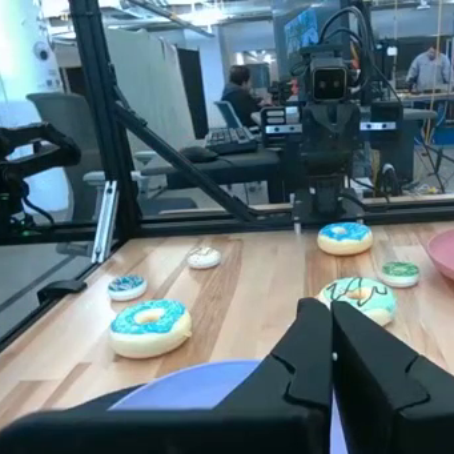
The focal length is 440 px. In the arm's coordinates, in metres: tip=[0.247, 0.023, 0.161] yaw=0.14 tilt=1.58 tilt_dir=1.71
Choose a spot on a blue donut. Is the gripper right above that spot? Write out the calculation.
Blue donut: pixel (124, 325)
Where the gripper would land: below the picture
Gap right in the picture ≈ -0.174 m
Gap up in the picture ≈ 0.276 m
Picture right, in the arm's axes = (cos(yaw), sin(yaw)) = (cos(0.14), sin(0.14)) = (0.990, 0.140)
Picture up, in the arm's axes = (-sin(yaw), cos(yaw)) = (-0.140, 0.990)
Move = gap right * picture right + gap up * picture up = -0.174 * (0.990, 0.140) + 0.276 * (-0.140, 0.990) = (-0.211, 0.249) m
Goal = tip + move = (0.247, 0.023) + (-0.211, 0.249) = (0.036, 0.272) m
Distance to move = sqrt((-0.211)^2 + 0.249^2) = 0.326 m
Lined up (within 0.02 m)? 0.326 >= 0.02, so no
